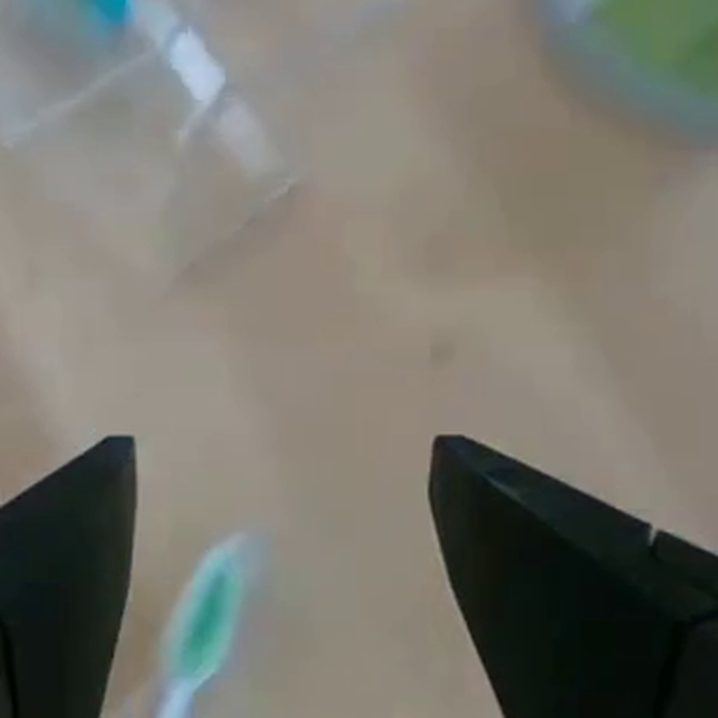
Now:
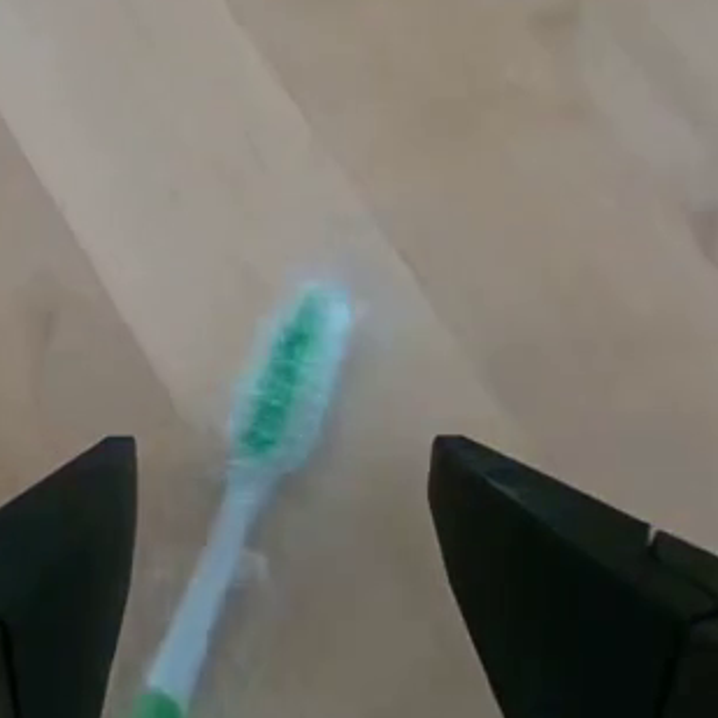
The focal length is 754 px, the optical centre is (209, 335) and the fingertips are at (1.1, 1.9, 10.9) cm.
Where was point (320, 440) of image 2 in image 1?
[234, 660]
